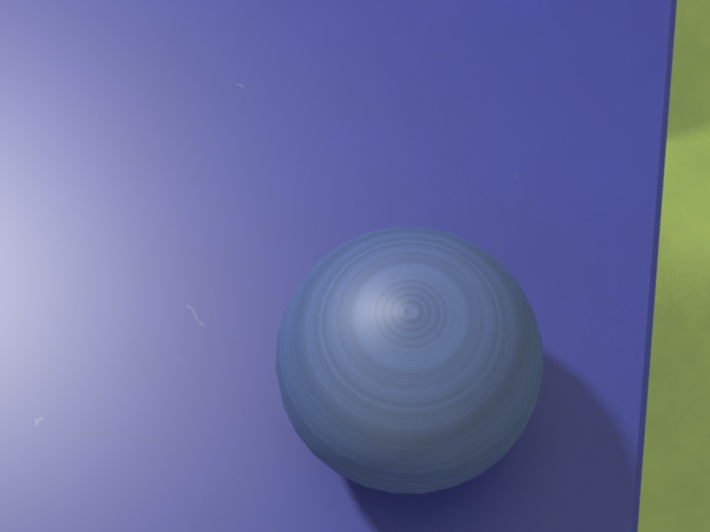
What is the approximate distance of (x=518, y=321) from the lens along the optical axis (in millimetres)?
333

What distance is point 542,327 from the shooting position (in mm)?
391

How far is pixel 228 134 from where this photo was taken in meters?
0.416

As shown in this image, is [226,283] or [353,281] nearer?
[353,281]

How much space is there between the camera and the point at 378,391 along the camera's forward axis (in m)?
0.321

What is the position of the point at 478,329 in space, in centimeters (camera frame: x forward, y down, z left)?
(32.4, 1.5, -2.9)

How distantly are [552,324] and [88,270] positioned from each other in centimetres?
13.2

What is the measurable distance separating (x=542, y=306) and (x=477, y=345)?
7.5 centimetres

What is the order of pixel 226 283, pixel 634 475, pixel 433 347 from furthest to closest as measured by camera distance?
pixel 226 283 → pixel 634 475 → pixel 433 347

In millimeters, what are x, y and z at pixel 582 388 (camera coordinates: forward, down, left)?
(383, 33, -62)

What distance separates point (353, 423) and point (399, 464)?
15mm

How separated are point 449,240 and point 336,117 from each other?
9.0 cm

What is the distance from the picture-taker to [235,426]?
381 millimetres

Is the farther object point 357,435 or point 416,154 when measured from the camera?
point 416,154

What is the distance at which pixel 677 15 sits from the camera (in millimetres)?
1309

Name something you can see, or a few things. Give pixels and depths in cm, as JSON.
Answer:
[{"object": "ball", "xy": [409, 360], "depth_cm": 31.9}]

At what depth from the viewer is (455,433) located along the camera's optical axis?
32.4 cm

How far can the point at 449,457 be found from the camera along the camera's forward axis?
328 mm
